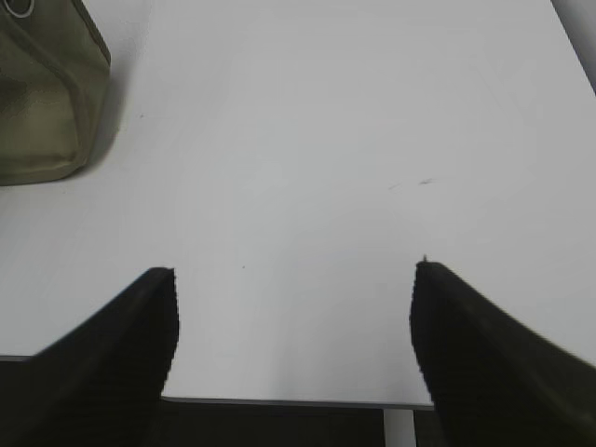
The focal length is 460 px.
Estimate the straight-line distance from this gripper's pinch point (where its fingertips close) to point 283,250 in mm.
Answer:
232

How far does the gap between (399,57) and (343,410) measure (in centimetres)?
33.5

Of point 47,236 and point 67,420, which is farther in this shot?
point 47,236

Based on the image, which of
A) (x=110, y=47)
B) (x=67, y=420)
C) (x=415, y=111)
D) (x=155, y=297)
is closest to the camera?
(x=67, y=420)

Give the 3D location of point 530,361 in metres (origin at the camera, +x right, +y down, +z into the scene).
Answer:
(0.037, 0.025, 0.075)

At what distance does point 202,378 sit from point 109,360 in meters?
0.24

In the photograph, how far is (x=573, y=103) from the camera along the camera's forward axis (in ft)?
1.37

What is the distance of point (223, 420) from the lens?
0.996 feet

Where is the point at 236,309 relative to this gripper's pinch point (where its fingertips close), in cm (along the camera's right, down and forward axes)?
(-4.5, 4.9, 20.9)

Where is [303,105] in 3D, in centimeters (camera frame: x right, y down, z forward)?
(0.3, -9.6, 43.5)

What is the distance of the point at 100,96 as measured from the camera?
1.361 feet

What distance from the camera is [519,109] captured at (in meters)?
0.42

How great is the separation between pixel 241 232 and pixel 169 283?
250mm

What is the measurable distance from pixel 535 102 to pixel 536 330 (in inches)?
8.53

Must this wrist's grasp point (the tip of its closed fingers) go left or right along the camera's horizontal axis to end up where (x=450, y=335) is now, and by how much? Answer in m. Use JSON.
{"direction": "right", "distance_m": 0.033}

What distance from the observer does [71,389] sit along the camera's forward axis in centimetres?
6.9

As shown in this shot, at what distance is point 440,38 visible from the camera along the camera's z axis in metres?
0.47

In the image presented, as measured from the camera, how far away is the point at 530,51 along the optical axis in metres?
0.46

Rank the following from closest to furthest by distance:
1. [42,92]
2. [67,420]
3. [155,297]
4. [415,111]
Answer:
[67,420], [155,297], [42,92], [415,111]

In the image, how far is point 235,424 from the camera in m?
0.30

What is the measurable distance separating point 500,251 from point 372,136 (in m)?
0.14

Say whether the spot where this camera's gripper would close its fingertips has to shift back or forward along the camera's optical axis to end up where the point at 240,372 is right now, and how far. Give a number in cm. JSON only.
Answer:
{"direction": "forward", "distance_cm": 18.5}

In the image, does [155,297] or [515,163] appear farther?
[515,163]

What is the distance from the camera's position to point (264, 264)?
348 mm

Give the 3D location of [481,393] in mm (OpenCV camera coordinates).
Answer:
(33, 34, 83)

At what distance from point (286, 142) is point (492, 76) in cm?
21.0
